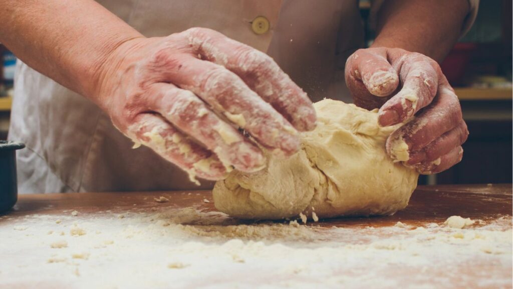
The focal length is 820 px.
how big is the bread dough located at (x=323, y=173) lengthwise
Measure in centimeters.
16.3
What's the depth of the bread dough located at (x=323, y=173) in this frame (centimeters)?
65.8
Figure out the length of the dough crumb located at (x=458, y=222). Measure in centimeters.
2.3
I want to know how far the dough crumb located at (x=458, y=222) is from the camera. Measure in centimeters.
61.8
